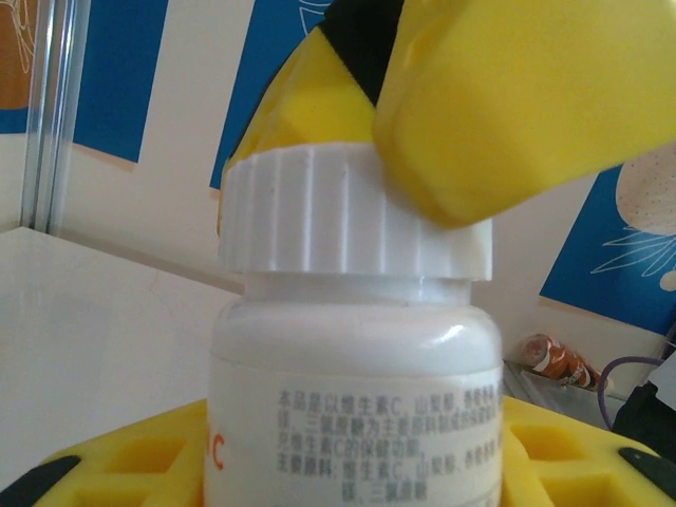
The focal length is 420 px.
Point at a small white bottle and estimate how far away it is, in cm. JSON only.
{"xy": [355, 393], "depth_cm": 5.1}
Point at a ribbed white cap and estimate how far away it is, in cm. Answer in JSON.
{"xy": [308, 208], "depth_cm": 5.5}
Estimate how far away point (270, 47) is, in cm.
57.5
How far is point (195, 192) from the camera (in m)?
0.631
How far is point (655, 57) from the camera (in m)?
0.042
